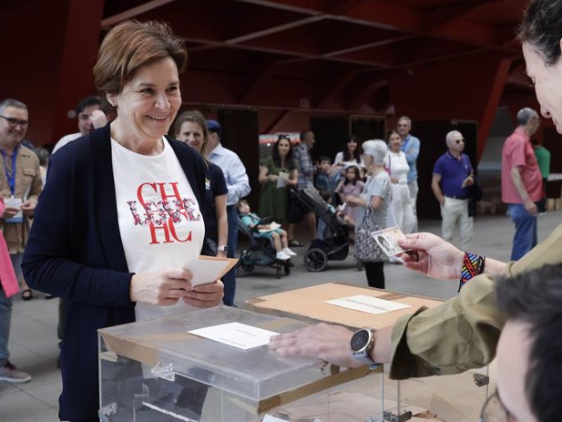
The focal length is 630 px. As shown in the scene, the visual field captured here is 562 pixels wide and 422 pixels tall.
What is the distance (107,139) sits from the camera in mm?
1840

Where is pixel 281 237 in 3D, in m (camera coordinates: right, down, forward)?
(0.00, 0.33, 7.88)

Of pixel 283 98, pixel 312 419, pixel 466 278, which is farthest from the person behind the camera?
pixel 283 98

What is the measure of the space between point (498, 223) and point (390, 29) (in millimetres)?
4512

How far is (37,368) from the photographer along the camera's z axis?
4.46 metres

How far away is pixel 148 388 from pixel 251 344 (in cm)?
27

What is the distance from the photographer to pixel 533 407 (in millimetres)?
531

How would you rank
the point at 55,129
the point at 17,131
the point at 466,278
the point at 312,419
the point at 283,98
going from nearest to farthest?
1. the point at 312,419
2. the point at 466,278
3. the point at 17,131
4. the point at 55,129
5. the point at 283,98

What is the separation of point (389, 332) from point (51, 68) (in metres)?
8.45

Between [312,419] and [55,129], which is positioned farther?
[55,129]

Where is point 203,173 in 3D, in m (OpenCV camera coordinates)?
(-0.26, -0.12, 2.11)

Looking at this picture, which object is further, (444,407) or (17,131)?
(17,131)

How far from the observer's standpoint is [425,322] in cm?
107

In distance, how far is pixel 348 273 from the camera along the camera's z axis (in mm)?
7754

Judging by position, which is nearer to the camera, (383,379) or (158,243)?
(383,379)

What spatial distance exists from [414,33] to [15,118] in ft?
31.6

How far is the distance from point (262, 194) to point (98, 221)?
8.22 meters

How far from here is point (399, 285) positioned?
22.4ft

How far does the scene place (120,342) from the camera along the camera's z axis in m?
1.38

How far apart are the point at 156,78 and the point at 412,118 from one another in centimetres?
1423

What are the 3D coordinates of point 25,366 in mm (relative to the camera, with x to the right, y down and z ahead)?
(-1806, 1100, 4492)

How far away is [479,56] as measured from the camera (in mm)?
14601

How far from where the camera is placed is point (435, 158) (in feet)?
45.9
